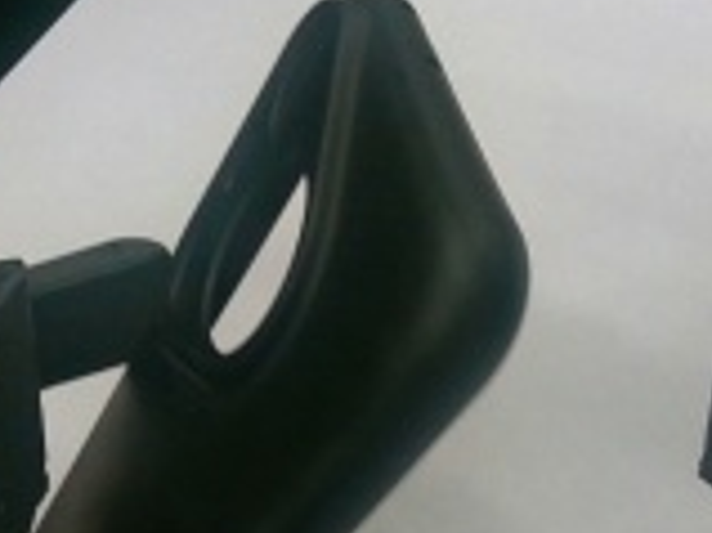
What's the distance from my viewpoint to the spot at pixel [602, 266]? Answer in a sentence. Looking through the camera, the spot at pixel [602, 266] is about 265 millimetres away.
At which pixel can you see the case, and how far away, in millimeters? [347, 320], 104 millimetres
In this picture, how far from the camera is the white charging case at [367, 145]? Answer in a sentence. I don't see any white charging case in this image.
